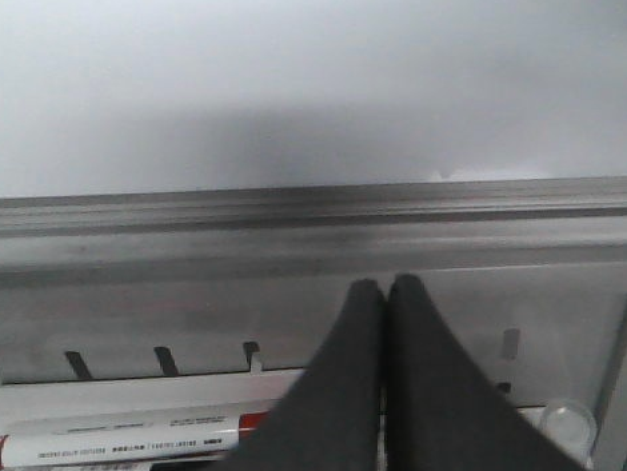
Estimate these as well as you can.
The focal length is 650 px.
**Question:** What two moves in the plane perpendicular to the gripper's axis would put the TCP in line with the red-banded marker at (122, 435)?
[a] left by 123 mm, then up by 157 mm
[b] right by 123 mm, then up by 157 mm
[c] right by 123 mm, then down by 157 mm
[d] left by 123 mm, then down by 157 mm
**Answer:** [d]

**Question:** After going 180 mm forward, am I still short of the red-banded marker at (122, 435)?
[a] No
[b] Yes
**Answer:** [a]

